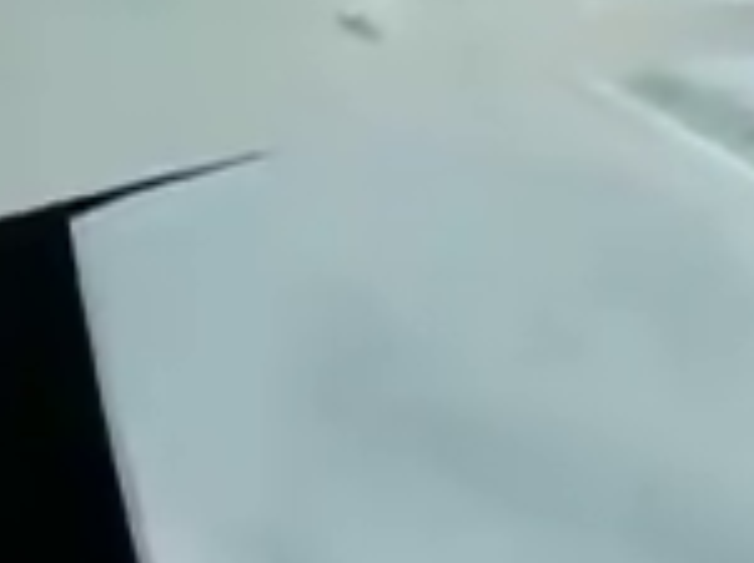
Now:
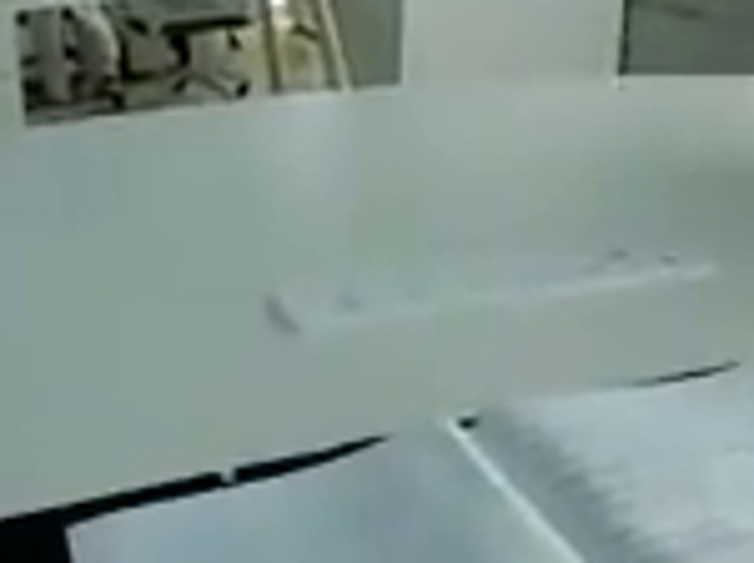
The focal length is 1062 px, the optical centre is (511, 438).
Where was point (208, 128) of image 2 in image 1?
out of view
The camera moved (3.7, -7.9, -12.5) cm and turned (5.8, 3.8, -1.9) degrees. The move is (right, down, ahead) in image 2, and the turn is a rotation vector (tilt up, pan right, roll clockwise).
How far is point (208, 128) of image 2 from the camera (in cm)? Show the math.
Match in image 1: out of view, so can't triangulate
Depth ≈ 99.0 cm
